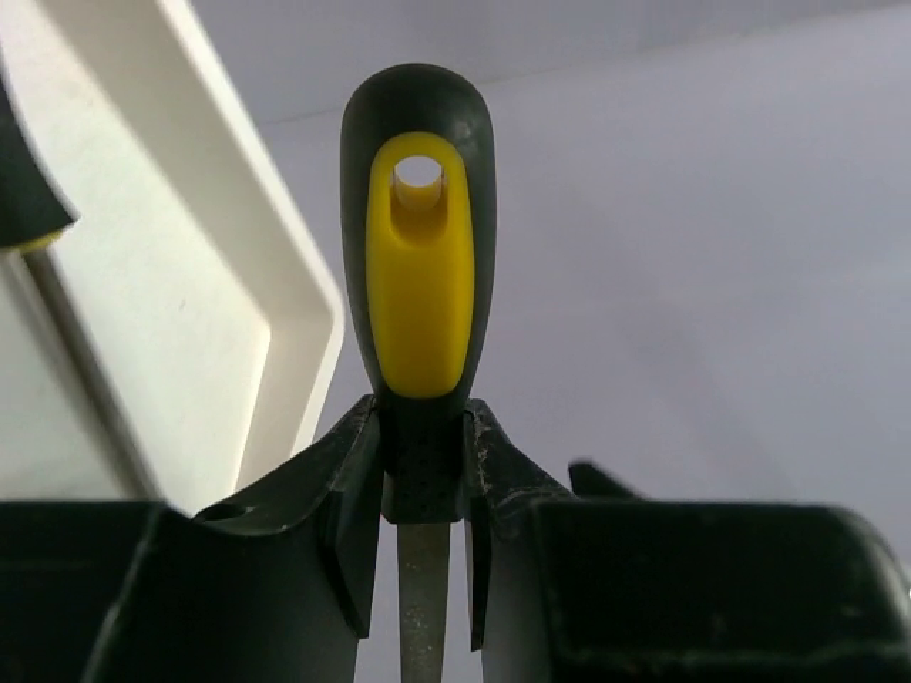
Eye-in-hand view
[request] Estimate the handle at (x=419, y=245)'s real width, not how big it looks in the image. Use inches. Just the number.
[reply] 1.1
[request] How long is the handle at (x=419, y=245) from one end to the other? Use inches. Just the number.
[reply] 2.8
